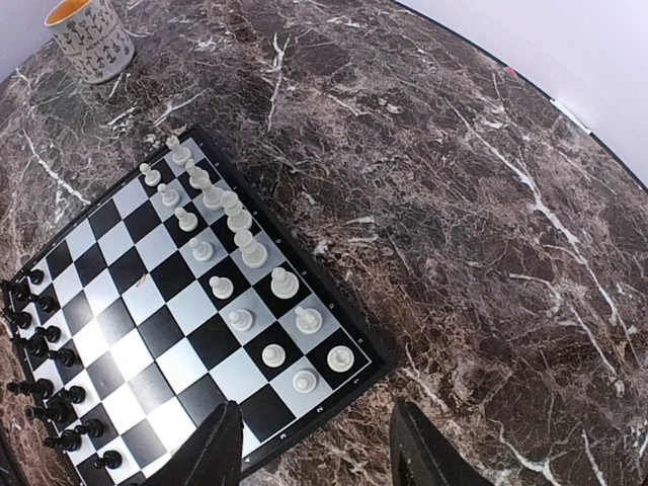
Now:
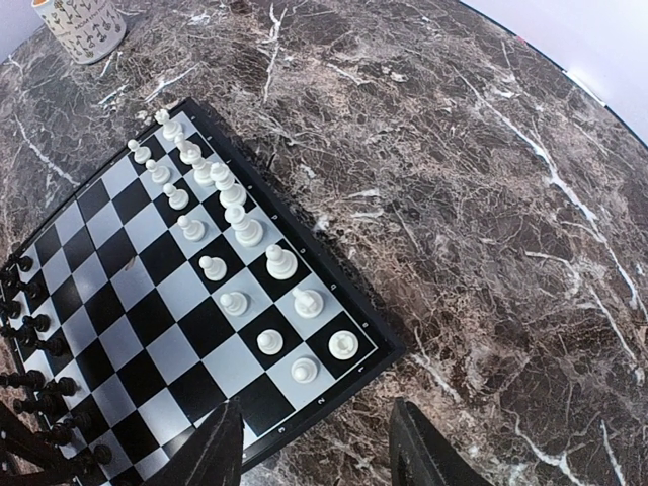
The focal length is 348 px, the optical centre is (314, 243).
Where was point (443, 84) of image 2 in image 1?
[436, 116]
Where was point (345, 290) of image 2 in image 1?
[343, 308]
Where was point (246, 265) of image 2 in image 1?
[252, 285]
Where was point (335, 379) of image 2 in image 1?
[333, 389]
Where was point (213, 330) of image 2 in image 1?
[220, 344]
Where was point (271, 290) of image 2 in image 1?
[275, 308]
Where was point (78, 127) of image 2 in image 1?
[87, 146]
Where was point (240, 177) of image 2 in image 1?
[246, 203]
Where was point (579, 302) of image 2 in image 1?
[560, 320]
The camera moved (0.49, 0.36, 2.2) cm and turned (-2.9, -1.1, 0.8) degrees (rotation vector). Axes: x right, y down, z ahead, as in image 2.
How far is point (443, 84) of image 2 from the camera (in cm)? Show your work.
Same point in image 1: (436, 116)
Lens distortion: too large to triangulate
Depth ~ 28.7 cm
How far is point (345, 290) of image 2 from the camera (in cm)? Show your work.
Same point in image 1: (343, 308)
Lens distortion: small
Corrected for the turn = (343, 308) rotated by (2.9, 1.1, -0.8) degrees = (350, 290)
Disparity in x = 350 - 345 = 5 px, too small to triangulate
Depth ~ 21.8 cm
